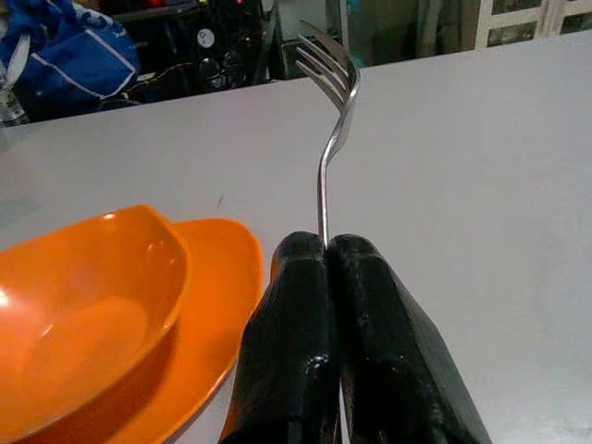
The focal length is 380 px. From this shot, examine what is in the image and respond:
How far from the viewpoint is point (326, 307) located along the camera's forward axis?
0.221 feet

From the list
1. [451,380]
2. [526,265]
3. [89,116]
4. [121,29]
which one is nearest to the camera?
[451,380]

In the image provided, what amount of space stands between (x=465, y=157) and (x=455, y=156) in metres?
0.010

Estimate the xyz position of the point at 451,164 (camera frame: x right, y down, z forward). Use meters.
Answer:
(0.155, -0.057, 0.381)

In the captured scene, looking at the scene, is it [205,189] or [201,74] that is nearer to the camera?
[205,189]

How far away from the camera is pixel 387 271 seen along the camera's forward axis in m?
0.078

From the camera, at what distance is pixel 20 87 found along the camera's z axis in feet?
2.812

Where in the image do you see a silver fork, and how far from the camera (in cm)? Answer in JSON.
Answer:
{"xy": [346, 113], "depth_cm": 11.9}

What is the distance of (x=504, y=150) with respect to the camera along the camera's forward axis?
38.5cm

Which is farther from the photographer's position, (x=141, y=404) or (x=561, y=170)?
(x=561, y=170)

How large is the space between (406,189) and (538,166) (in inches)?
4.88

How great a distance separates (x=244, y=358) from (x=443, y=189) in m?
0.322

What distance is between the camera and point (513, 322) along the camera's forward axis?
0.224 m

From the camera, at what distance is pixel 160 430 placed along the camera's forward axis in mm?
195

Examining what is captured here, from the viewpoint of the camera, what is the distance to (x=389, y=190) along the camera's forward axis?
14.22 inches

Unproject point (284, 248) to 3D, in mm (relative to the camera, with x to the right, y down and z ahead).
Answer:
(-3, 7, 92)

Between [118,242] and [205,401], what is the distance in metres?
0.145

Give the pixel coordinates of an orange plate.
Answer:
(218, 268)

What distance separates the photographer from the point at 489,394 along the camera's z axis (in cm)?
19.3
